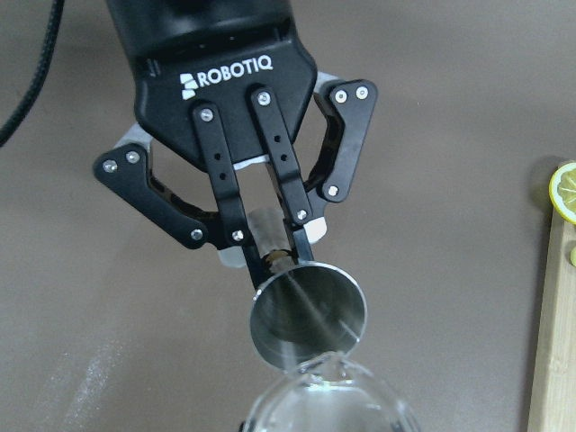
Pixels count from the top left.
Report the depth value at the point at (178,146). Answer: 0.169 m
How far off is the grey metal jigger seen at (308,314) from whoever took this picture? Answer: 0.170 m
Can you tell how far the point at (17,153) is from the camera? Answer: 0.345 m
